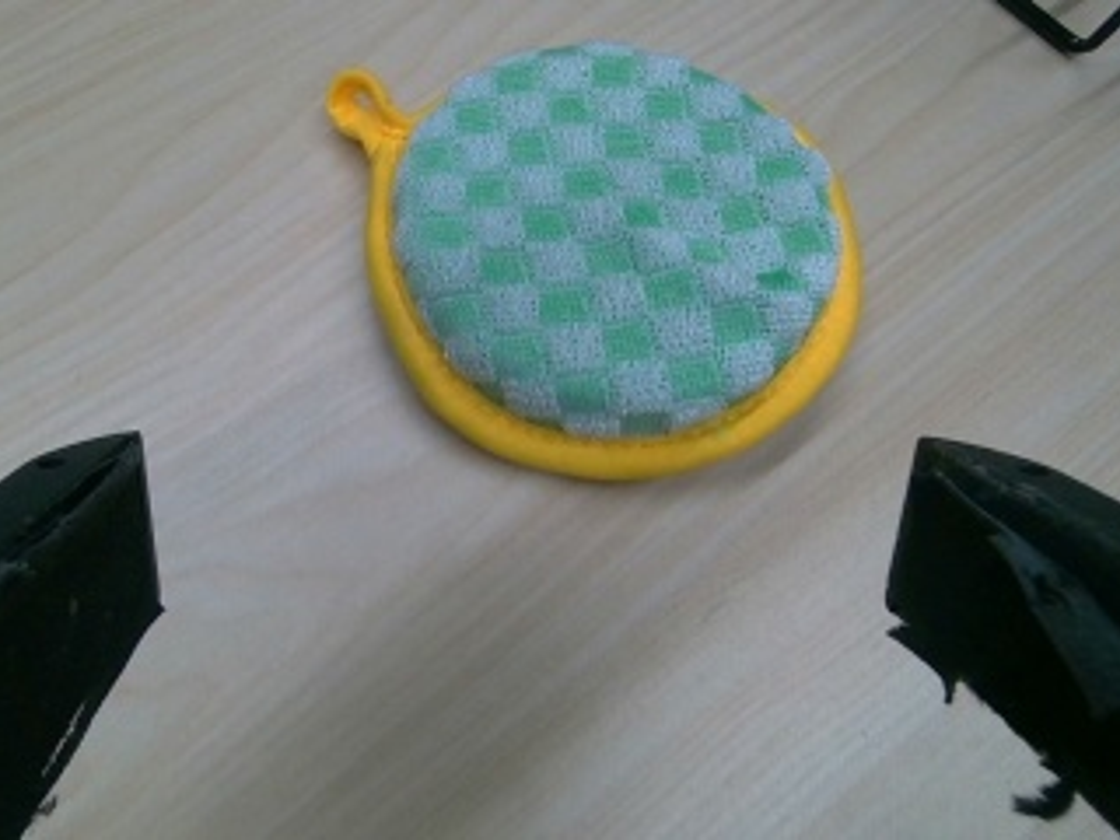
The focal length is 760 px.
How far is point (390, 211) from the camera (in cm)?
19.3
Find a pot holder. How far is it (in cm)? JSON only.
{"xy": [610, 253], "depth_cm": 17.6}
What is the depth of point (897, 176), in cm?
22.0
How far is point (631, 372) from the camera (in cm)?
16.6
